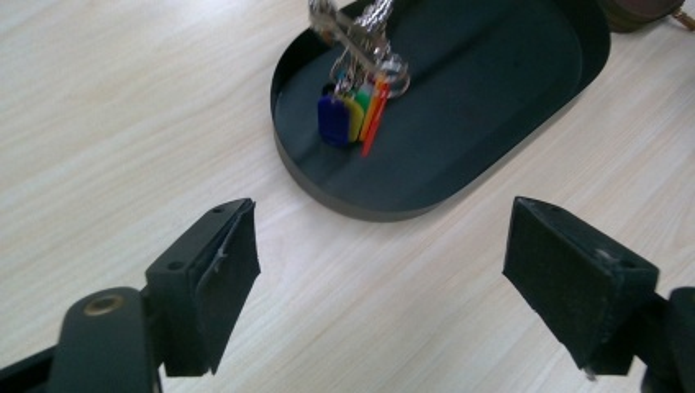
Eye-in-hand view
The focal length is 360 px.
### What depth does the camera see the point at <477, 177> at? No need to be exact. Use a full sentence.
The point at <477, 177> appears at a camera distance of 258 millimetres.

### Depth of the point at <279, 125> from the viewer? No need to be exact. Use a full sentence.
The point at <279, 125> is at a depth of 250 millimetres.

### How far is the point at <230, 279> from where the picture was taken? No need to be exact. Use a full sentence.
By my estimate, the point at <230, 279> is 81 millimetres from the camera.

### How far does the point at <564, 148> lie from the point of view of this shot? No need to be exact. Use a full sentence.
The distance from the camera to the point at <564, 148> is 279 millimetres.

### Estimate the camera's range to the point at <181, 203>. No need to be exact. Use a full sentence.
Measured from the camera, the point at <181, 203> is 225 millimetres away.

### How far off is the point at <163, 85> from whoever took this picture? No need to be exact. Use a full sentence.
Seen from the camera, the point at <163, 85> lies at a depth of 250 millimetres.

